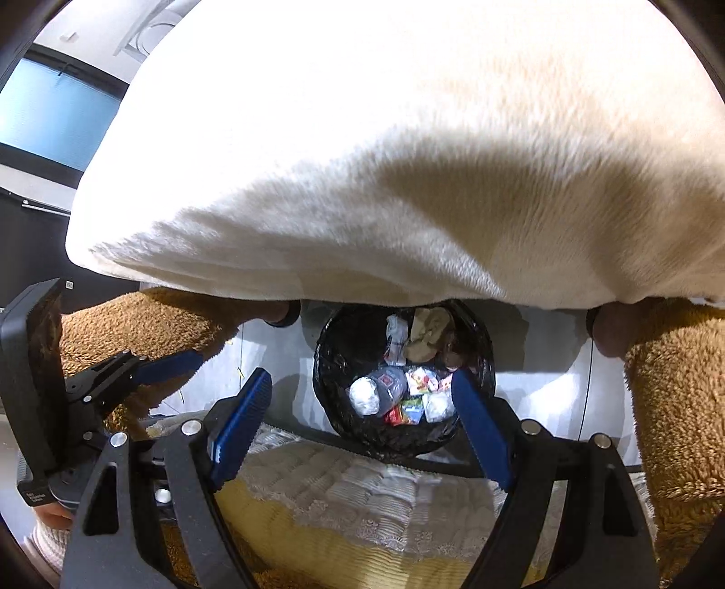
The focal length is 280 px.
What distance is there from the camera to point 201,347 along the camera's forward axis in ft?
1.023

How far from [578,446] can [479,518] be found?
0.264 m

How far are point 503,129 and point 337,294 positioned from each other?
0.512ft

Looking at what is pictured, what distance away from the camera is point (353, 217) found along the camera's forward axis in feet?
0.249

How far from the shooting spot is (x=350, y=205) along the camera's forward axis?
0.235 ft

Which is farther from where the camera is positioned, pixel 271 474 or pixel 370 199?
pixel 271 474

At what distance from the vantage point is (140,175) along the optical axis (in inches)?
3.61

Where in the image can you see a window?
(55, 123)

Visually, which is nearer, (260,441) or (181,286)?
(181,286)

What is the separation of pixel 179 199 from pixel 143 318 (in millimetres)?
253

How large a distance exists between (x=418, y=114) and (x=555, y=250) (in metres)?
0.064

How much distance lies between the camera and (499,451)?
68mm

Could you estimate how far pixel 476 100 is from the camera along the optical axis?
0.042 m

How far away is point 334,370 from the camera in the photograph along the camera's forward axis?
1.364ft

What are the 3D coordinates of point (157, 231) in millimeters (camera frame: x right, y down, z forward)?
(-96, -33, 105)

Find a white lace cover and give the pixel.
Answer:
[362, 498]

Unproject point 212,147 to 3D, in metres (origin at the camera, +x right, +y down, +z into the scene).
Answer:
(-0.047, -0.050, 0.071)

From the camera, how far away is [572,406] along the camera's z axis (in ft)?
1.170

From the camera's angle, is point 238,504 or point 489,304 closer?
point 238,504
